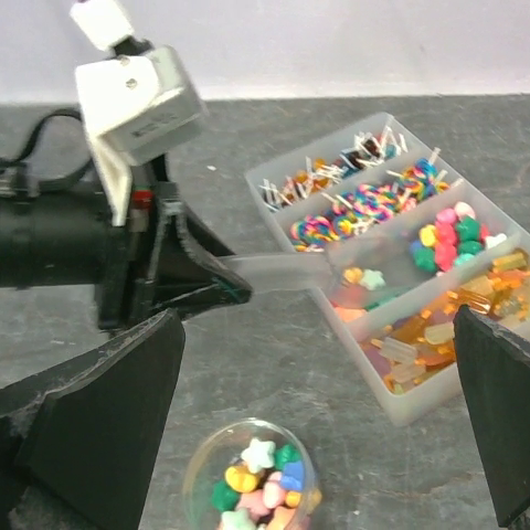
How far apart sideways are the gripper tips and the translucent plastic scoop at (x=281, y=271), and in what direction?
The lateral move that lines the hand up with the translucent plastic scoop at (x=281, y=271) is 28 millimeters left.
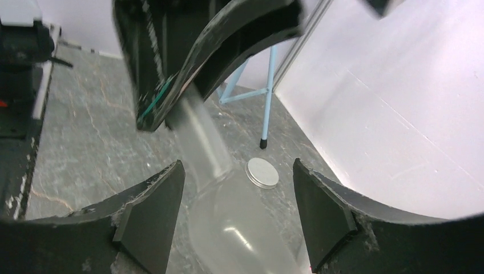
How far apart sideways are the gripper tips and the grey round lid disc at (x=262, y=174), and in what direction?
The lateral move that lines the hand up with the grey round lid disc at (x=262, y=174) is 52 millimeters right.
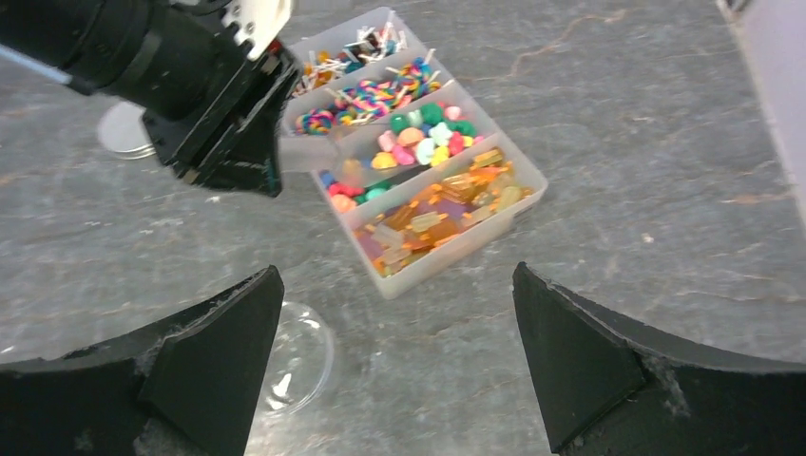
How far apart sideways are the gripper tips and the grey round lid disc at (x=124, y=138), and in what direction?
The lateral move that lines the hand up with the grey round lid disc at (x=124, y=138) is 307 millimeters left.
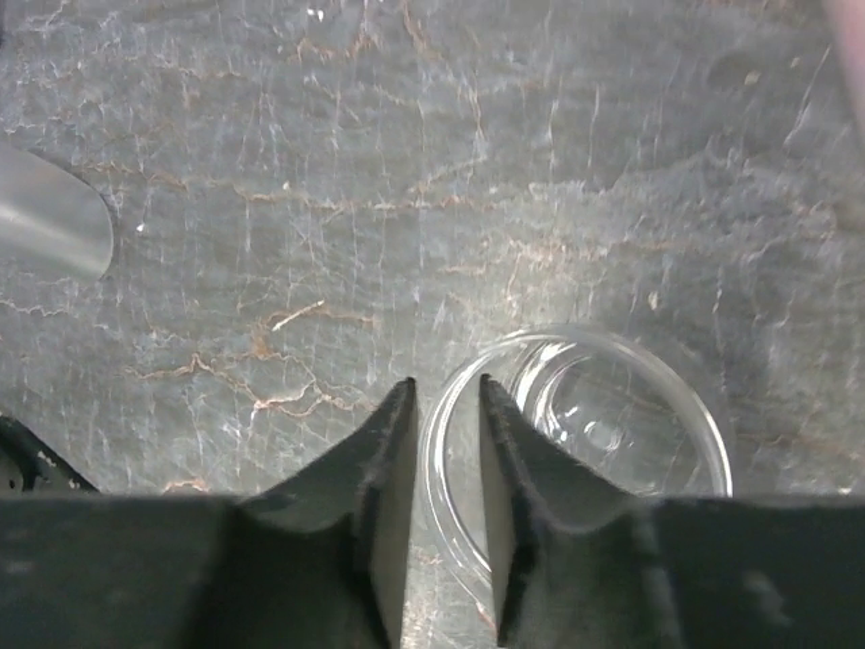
How far apart sideways are the gripper tips and the translucent scoop at (x=20, y=206), and in what direction?
The lateral move that lines the hand up with the translucent scoop at (x=20, y=206) is 247 millimeters left.
